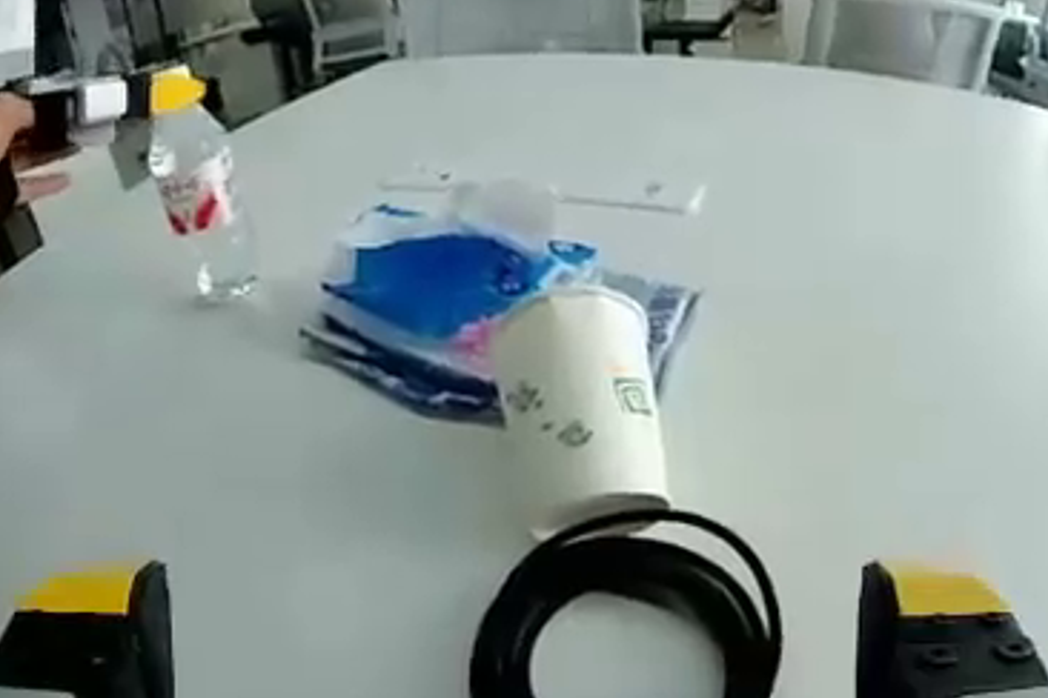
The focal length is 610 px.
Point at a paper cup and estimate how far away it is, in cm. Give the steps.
Position in the image: (568, 356)
Opposite edges: (504, 421), (654, 395)
Size in pixels = √((654 − 504)² + (421 − 395)²) = 152 px
True size ≈ 5.7 cm
Distance from the camera = focal length × true size / size in pixels = 610 × 5.7 / 152 = 22.9 cm
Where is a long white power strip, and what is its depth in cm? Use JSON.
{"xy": [674, 198], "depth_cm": 48.1}
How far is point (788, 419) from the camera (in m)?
0.27
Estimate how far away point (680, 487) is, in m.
0.25
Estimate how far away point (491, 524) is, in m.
0.25
